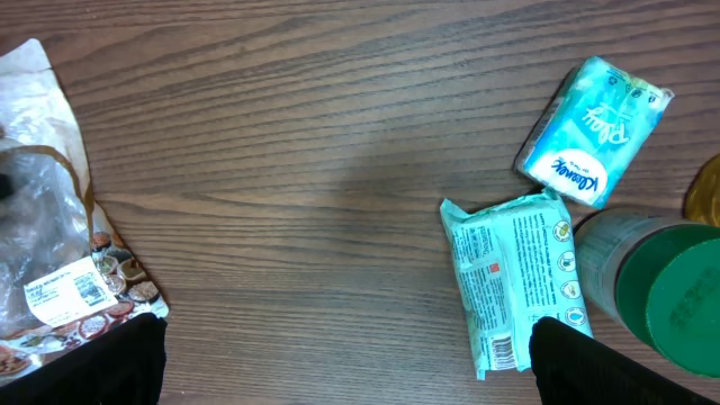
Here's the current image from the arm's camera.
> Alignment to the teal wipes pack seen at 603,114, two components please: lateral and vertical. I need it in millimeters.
Right 139 millimeters, up 31 millimeters.
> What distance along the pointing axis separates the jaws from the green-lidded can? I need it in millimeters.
Around 72 millimeters.
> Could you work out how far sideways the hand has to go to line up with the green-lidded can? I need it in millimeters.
Right 137 millimeters.
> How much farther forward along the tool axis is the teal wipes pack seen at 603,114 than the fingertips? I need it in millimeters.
Around 136 millimeters.
